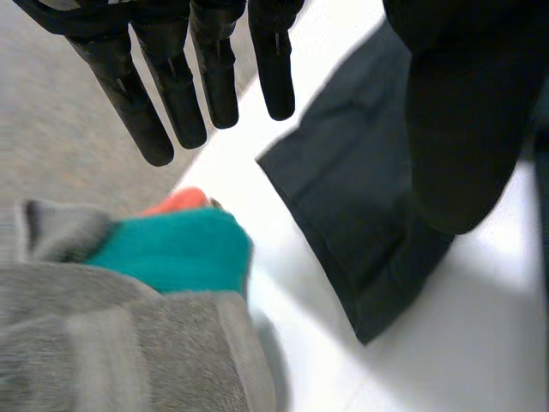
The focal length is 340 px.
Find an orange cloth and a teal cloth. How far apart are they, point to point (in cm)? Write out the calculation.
Orange cloth: at (191, 197), depth ≈ 41.4 cm
Teal cloth: at (187, 249), depth ≈ 27.9 cm
Gap across the image ≈ 5.6 cm
Depth gap = 41.4 - 27.9 = 13.5 cm
Straight-line distance = sqrt(gap across the image^2 + depth gap^2) = sqrt(5.6^2 + 13.5^2) = 14.6 cm
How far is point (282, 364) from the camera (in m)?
0.22
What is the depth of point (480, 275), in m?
0.17
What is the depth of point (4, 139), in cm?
51.6
